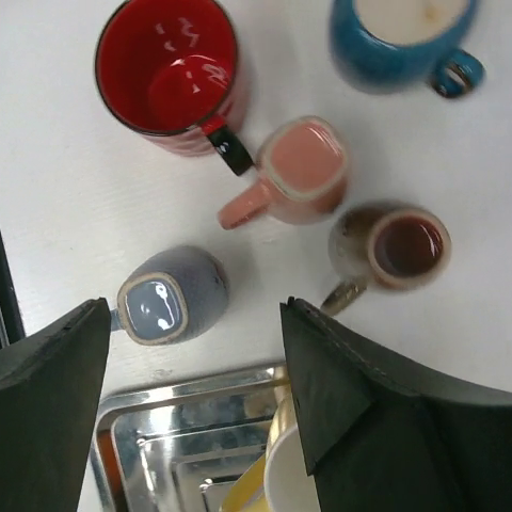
Q1. If the robot clears objects from right to left in the image, which does it pick first, the orange mug @ 302,160 or the blue mug @ 172,299?
A1. the orange mug

Q2. Which way, left or right in the camera view, would the blue mug @ 172,299 need to slide to close the horizontal gap with the orange mug @ 302,160?
A2. right

Q3. If your eyes travel down the frame, which of the orange mug @ 302,160 or the blue mug @ 172,299 is the final one they meet?
A3. the blue mug

Q4. If this photo were flipped upside down, would the blue mug @ 172,299 appear above the orange mug @ 302,160?
A4. yes

